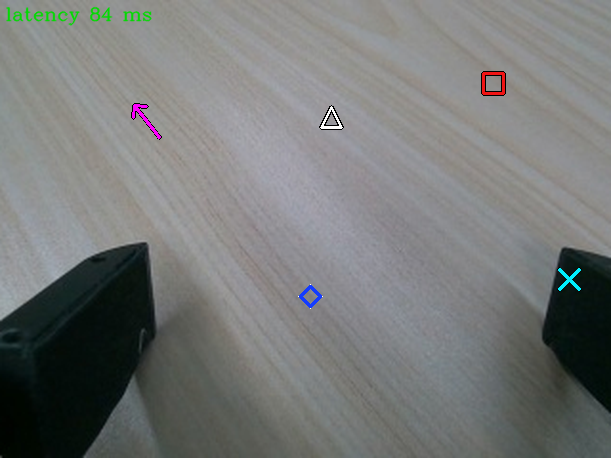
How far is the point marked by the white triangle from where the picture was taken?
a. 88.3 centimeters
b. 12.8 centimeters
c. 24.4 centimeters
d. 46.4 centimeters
b. 12.8 centimeters

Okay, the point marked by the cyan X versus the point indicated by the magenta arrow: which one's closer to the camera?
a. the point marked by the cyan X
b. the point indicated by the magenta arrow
a. the point marked by the cyan X

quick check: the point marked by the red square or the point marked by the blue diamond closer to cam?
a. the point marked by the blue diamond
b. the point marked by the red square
a. the point marked by the blue diamond

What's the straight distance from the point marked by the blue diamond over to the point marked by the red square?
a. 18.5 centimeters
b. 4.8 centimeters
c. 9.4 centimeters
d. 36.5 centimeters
c. 9.4 centimeters

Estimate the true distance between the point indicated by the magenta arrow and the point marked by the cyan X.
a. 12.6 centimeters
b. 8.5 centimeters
a. 12.6 centimeters

